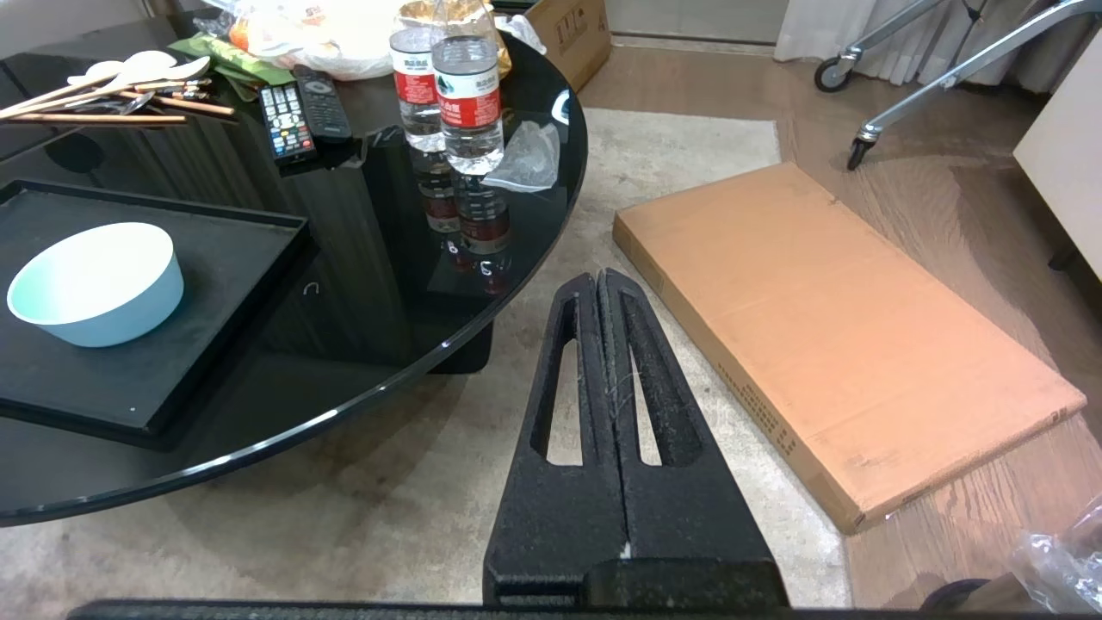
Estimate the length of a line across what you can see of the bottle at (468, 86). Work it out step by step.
True size ≈ 6.1 cm
Edge pixels: (436, 89), (497, 85)
Apparent size = sqrt((497 - 436)^2 + (89 - 85)^2) = 61 px
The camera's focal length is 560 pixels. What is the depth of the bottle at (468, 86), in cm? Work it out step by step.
Distance = focal length * true size / apparent size = 560 * 6.1 / 61 = 56.0 cm
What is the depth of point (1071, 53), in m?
1.489
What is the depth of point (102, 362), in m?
0.440
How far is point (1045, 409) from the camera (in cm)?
82.2
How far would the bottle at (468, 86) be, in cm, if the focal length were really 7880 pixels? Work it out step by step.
Distance = focal length * true size / apparent size = 7880 * 6.1 / 61 = 788.0 cm
